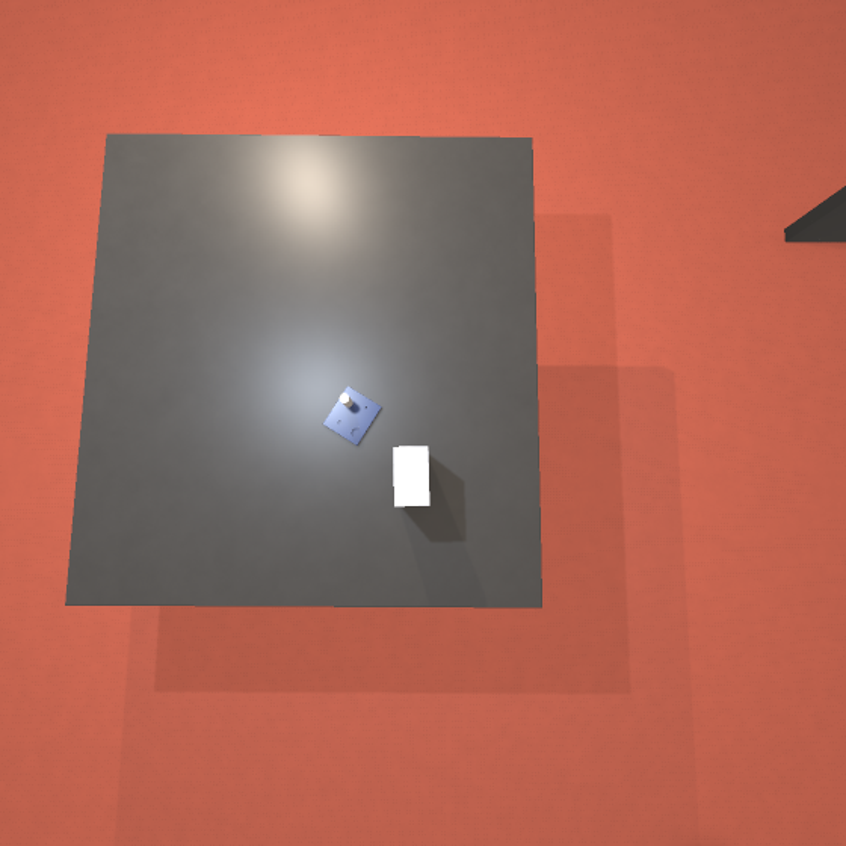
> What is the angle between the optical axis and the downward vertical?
7°.
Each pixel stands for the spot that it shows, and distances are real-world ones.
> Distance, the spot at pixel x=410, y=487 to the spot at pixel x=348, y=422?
264 millimeters.
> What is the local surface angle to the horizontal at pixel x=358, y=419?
0°.
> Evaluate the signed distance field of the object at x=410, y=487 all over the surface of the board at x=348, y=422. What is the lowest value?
84 millimeters.
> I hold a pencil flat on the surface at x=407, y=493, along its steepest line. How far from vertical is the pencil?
90°.
